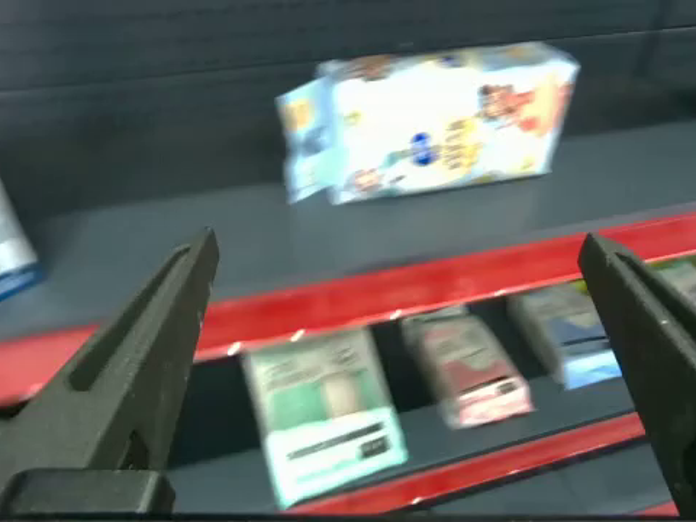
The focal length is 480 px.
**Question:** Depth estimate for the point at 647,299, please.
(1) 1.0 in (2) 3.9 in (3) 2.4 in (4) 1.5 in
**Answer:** 2

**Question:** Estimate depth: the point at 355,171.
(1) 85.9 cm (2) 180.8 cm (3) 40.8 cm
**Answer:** 3

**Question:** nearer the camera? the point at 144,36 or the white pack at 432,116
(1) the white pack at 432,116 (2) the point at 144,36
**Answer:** 1

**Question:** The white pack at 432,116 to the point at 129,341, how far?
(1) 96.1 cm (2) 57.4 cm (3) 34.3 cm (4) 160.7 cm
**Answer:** 3

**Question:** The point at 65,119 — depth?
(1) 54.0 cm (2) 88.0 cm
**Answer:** 1

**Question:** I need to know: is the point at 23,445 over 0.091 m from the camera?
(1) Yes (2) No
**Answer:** 2

